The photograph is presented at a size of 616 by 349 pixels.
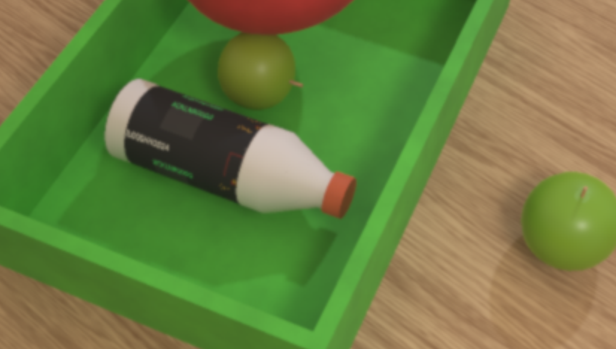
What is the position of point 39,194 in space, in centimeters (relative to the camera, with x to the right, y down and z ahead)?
(-19.1, 1.5, 62.7)

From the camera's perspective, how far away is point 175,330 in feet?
1.819

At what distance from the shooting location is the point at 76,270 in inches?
21.38

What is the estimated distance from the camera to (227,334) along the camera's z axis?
518 millimetres

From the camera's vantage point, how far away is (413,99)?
67.0 cm

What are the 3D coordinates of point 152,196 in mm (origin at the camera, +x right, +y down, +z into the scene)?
(-112, 16, 629)

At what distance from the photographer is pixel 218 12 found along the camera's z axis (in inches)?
23.27

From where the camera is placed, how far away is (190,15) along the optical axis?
2.393 feet

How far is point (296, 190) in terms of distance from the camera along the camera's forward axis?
1.889 ft

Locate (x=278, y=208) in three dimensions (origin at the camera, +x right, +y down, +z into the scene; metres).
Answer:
(-0.020, 0.023, 0.587)

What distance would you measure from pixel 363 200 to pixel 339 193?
0.051 m

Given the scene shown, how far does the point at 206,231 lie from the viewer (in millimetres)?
610

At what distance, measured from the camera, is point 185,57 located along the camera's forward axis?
2.307ft
